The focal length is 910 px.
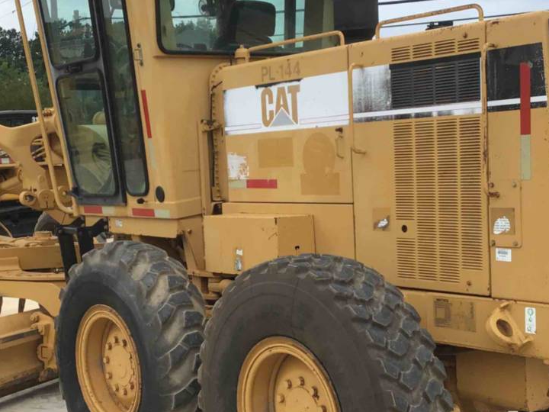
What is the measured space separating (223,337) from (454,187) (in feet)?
4.05

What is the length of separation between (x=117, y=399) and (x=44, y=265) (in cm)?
273

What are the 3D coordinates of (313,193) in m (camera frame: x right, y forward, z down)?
(0.20, 4.68, -0.06)

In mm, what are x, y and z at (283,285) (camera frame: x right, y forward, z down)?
(37, 3883, 340)

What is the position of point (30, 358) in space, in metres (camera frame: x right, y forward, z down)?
(-1.79, 6.64, 1.12)

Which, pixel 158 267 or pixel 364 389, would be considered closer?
pixel 364 389

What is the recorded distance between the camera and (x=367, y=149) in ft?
14.4

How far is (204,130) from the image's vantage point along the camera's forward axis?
5.32m

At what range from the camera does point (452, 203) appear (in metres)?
4.01

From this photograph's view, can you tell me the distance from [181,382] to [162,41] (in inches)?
75.8

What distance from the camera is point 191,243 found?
213 inches

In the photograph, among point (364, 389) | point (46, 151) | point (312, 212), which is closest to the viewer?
point (364, 389)

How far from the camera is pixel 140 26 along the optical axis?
5223mm

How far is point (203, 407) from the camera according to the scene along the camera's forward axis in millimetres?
4297

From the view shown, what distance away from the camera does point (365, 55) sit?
437cm

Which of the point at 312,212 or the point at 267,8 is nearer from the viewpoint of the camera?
the point at 312,212

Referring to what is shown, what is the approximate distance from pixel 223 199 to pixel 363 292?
1.78 metres

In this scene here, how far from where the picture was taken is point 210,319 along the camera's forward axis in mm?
4378

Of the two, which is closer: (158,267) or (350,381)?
(350,381)

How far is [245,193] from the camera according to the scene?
509cm

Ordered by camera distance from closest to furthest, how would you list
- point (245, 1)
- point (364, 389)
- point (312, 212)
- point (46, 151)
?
point (364, 389) → point (312, 212) → point (245, 1) → point (46, 151)

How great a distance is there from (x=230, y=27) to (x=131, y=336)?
1.92m

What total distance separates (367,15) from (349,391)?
7.45 feet
